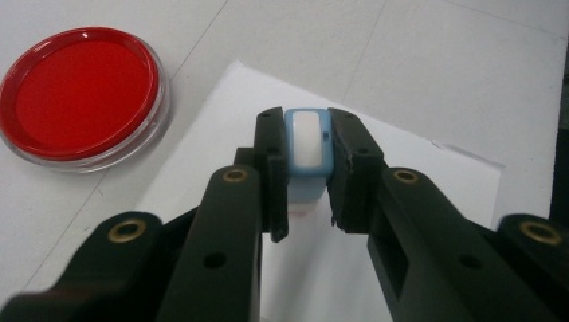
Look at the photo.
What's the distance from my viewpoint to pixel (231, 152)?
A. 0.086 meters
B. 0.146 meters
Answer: B
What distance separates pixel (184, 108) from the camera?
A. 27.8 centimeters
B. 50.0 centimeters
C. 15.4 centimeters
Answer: C
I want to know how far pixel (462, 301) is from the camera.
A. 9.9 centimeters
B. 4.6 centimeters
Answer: B
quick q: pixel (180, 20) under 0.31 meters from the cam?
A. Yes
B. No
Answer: A
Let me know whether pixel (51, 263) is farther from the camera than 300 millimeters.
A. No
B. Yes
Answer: A
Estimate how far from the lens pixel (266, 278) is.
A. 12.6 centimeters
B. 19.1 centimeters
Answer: A
